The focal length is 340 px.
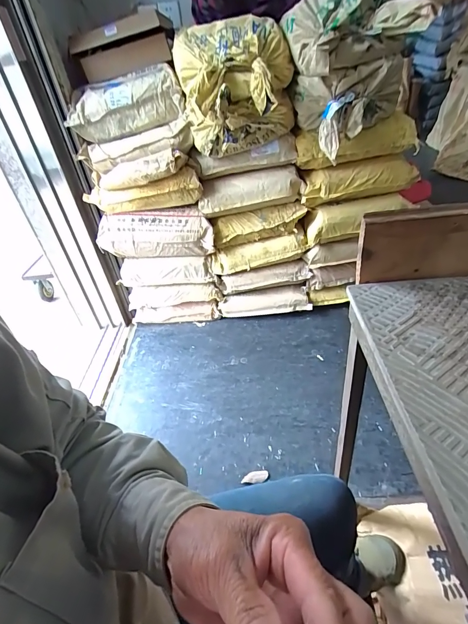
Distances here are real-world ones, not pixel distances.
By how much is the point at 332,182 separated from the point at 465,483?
3.994 ft

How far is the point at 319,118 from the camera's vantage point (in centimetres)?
117.2

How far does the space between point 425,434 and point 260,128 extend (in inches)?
44.72

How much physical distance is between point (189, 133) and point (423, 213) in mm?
979

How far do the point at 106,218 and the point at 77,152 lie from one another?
239 mm

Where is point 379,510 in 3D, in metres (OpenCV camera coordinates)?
(0.343, 0.466, 0.802)

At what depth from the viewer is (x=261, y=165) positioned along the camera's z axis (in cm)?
127.8

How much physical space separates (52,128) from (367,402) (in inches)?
55.55

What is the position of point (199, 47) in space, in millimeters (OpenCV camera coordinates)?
(-102, -790, 1018)

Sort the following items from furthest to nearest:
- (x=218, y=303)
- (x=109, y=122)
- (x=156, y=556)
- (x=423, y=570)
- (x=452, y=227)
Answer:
(x=218, y=303) → (x=109, y=122) → (x=423, y=570) → (x=452, y=227) → (x=156, y=556)

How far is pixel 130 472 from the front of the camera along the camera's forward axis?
0.269 m

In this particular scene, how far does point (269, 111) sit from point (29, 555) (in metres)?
1.243

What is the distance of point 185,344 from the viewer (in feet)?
4.966

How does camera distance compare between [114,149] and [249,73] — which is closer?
[249,73]

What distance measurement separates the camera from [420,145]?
1245 mm

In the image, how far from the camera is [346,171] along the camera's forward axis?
50.16 inches

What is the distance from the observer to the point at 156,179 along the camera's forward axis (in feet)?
3.983

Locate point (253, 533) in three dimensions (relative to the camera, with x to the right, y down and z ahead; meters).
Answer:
(0.011, 0.120, 0.186)

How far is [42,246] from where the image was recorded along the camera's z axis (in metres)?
1.423

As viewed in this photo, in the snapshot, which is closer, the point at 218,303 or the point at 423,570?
the point at 423,570

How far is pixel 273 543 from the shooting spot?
0.586 ft

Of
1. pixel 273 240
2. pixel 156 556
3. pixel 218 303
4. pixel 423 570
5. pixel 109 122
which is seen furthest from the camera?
pixel 218 303

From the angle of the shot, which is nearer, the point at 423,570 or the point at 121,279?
the point at 423,570
